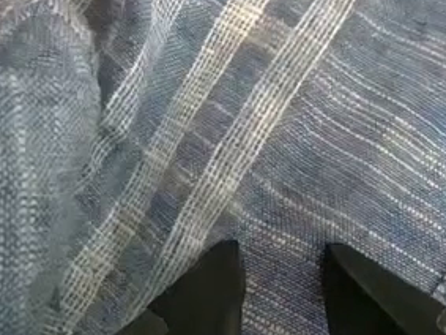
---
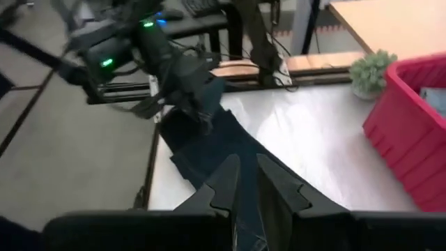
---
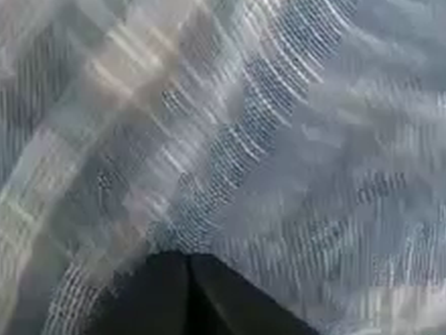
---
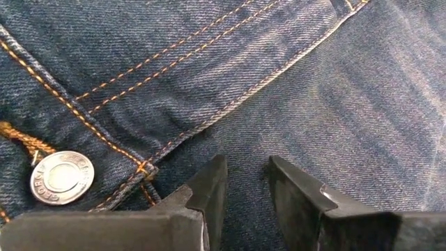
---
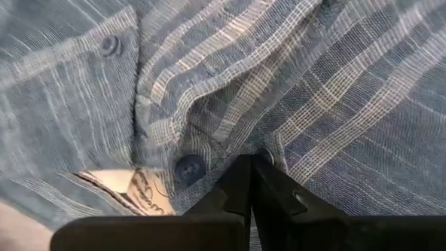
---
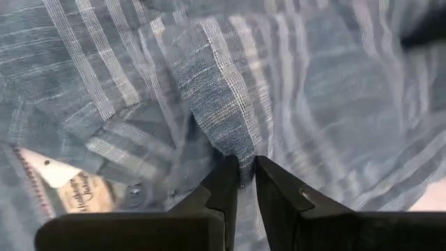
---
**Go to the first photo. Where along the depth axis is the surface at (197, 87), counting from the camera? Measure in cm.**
Around 10.4 cm.

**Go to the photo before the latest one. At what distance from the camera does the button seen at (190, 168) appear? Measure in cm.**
Around 10.5 cm.

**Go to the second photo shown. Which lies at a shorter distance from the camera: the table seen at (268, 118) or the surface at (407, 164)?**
The surface at (407, 164).

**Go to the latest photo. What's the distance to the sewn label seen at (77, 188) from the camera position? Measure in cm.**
Around 14.2 cm.

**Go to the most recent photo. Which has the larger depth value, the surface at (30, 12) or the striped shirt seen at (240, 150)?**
The surface at (30, 12).

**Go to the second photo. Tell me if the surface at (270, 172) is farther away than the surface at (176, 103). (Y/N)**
N.

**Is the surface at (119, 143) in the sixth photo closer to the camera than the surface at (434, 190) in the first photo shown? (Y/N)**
N.

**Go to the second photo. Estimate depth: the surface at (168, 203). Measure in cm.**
Around 56.4 cm.

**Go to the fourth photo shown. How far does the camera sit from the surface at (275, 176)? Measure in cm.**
Around 9.3 cm.

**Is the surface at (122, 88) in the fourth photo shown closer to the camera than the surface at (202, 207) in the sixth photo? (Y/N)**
N.

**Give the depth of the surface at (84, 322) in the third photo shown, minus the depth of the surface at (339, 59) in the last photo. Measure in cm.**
-6.2 cm.

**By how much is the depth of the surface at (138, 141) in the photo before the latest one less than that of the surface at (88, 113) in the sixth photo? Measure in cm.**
2.5 cm.

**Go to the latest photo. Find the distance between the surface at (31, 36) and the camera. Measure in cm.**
Around 13.0 cm.

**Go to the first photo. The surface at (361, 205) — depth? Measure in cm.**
Around 10.2 cm.

